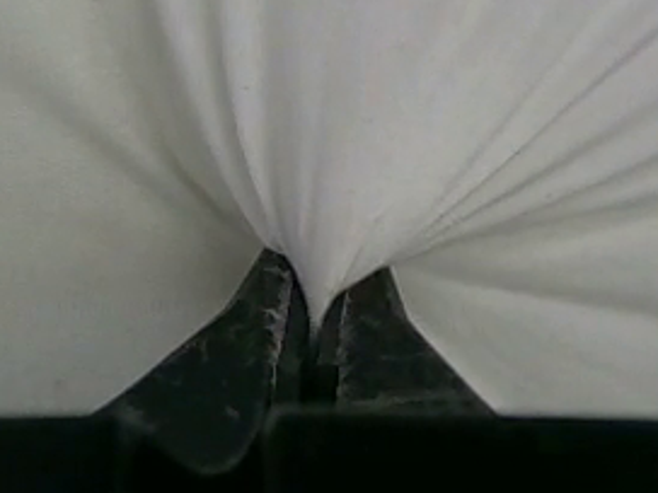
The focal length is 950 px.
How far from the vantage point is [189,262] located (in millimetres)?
138

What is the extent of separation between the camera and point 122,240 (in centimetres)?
13.8

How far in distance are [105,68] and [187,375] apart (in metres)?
0.058

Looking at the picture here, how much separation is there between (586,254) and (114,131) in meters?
0.069

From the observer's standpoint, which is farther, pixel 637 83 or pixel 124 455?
pixel 637 83

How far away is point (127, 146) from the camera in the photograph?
13.5 cm

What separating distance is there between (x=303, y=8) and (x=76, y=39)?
33mm

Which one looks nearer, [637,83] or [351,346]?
[351,346]

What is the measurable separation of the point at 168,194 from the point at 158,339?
0.070ft

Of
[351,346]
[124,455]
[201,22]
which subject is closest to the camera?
[124,455]

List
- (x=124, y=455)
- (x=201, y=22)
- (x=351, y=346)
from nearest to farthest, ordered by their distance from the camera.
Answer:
(x=124, y=455), (x=351, y=346), (x=201, y=22)

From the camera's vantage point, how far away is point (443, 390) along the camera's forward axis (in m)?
0.089

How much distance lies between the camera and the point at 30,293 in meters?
0.139

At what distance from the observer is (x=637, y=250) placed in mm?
136

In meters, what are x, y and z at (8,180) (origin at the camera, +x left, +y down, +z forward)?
(0.046, -0.010, 0.137)

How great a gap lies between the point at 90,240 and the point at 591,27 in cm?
7.9

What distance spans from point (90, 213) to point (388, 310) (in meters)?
0.050

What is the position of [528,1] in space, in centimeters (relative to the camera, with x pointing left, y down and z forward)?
(-2.9, -3.5, 13.3)

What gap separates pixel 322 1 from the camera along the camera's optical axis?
13.0 cm

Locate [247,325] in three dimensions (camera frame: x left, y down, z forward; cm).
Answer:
(0.9, 0.9, 10.7)

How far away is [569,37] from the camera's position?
0.439ft

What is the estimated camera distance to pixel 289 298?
0.385ft
